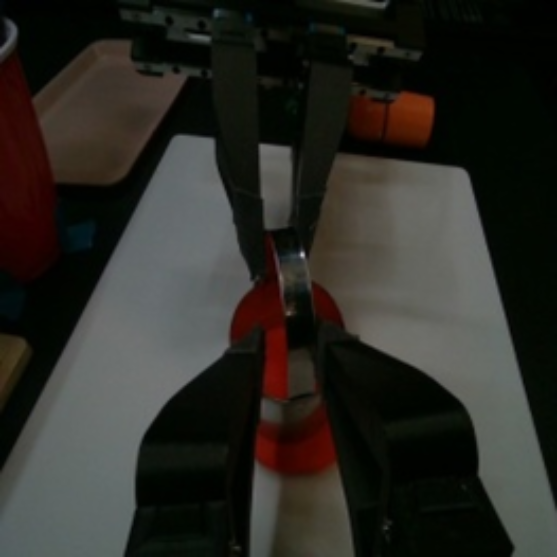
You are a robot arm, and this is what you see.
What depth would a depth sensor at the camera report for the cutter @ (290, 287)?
It's roughly 12.3 centimeters from the lens.
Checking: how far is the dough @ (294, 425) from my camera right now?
I'd estimate 15.0 centimeters.
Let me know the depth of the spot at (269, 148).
Close to 30.4 centimeters.
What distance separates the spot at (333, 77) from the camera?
15.9 centimeters or so.
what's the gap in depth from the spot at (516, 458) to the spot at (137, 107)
Estimated 17.9 centimeters.
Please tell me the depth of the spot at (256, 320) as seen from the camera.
It's roughly 15.5 centimeters from the lens.
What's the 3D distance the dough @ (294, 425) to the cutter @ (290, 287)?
approx 5.3 centimeters
